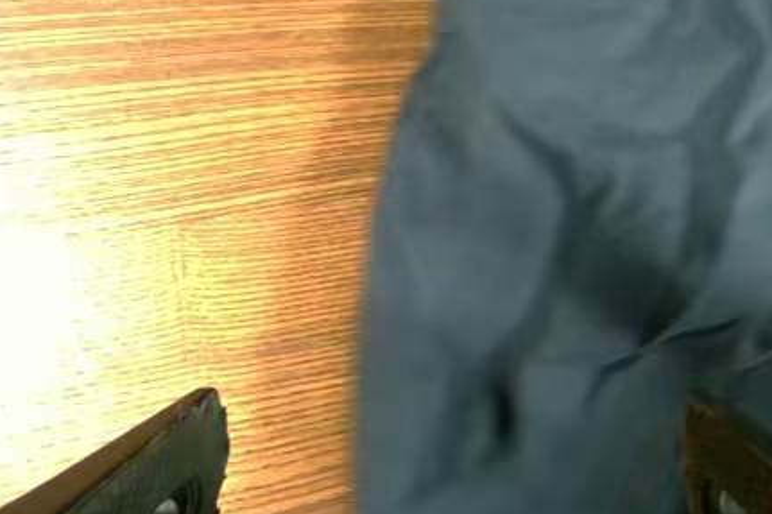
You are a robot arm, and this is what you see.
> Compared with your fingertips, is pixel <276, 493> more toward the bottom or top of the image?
bottom
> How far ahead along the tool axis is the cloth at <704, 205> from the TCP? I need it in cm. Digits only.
15.4
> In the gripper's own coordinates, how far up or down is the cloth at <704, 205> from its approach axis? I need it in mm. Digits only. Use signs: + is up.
-35
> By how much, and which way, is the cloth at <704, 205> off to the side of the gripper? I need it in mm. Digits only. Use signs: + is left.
-106
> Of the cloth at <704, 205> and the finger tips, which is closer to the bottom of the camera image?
the finger tips
